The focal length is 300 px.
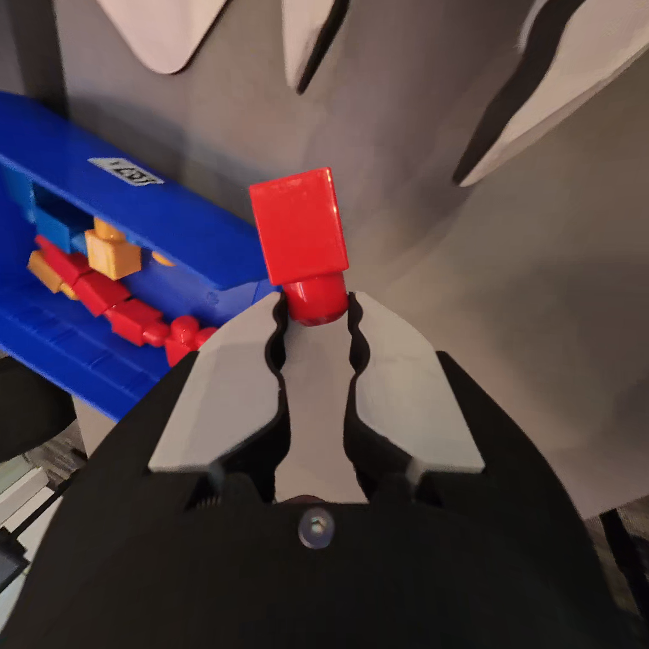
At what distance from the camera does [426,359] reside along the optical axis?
9.0cm

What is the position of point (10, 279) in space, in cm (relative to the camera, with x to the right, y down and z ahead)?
(-34.2, -4.9, 31.7)

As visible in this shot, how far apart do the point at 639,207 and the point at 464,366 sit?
0.140m

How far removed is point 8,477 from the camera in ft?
11.913

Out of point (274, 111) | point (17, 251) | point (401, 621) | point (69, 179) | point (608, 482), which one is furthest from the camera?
point (17, 251)

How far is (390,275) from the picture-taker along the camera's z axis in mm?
228

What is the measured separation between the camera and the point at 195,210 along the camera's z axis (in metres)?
0.216

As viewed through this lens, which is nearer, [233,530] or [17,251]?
[233,530]

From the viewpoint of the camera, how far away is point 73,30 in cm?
21.0

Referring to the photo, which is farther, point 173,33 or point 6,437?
point 6,437

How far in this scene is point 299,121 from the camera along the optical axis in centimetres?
19.4

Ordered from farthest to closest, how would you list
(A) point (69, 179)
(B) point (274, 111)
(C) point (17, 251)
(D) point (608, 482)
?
(C) point (17, 251), (D) point (608, 482), (B) point (274, 111), (A) point (69, 179)

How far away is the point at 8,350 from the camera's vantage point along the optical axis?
28.5cm

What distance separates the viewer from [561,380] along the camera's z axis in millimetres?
226

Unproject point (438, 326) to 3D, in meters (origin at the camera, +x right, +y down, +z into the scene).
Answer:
(0.090, 0.001, 0.237)

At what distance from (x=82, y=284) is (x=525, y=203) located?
0.393 m

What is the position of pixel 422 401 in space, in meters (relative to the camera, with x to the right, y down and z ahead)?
(0.025, 0.020, 0.077)

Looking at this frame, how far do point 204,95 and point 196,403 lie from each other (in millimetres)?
228

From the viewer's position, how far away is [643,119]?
0.146 m

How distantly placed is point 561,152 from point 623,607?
2289 mm

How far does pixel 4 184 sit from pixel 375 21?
0.341 metres

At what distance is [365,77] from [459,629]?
0.743 feet
